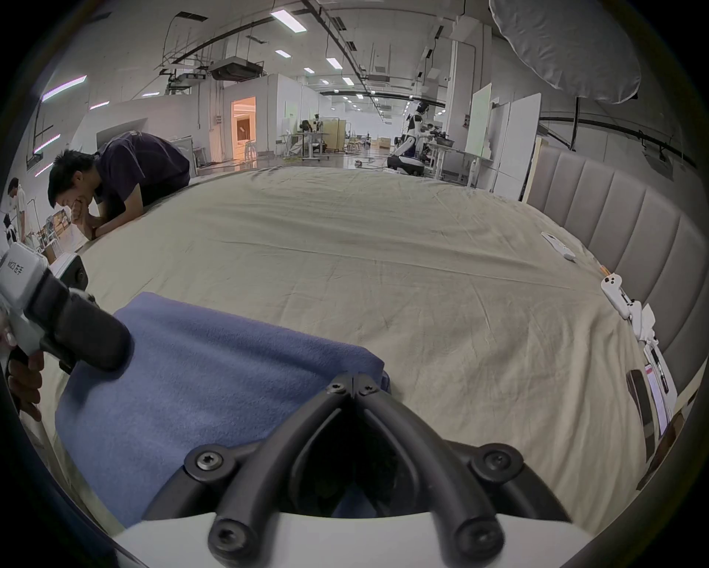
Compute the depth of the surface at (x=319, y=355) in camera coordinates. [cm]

13.0 centimetres

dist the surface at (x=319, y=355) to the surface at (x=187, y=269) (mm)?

215 millimetres

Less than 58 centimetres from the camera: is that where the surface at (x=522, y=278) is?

yes

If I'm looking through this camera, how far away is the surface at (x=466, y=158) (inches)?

137.9 inches

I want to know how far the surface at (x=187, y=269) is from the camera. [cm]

21.0 centimetres

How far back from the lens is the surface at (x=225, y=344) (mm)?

130 millimetres

